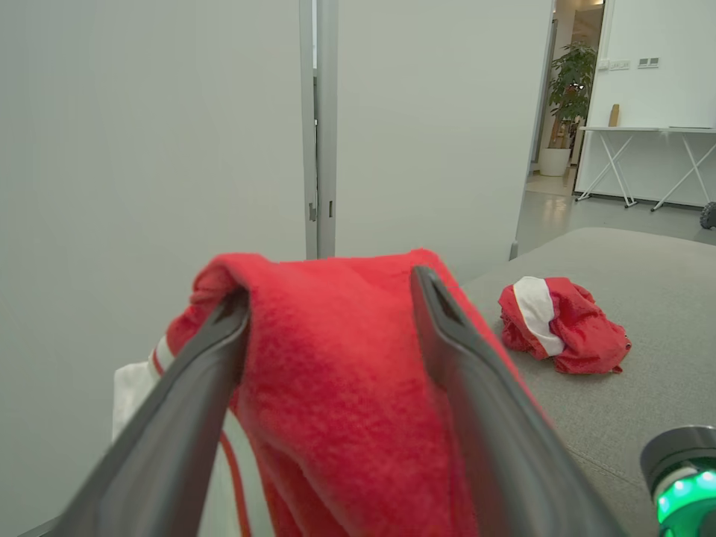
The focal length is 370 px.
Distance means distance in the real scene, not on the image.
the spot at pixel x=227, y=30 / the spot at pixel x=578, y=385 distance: 66.8cm
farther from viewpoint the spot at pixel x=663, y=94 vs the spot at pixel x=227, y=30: the spot at pixel x=663, y=94
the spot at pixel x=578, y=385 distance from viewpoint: 44.7cm
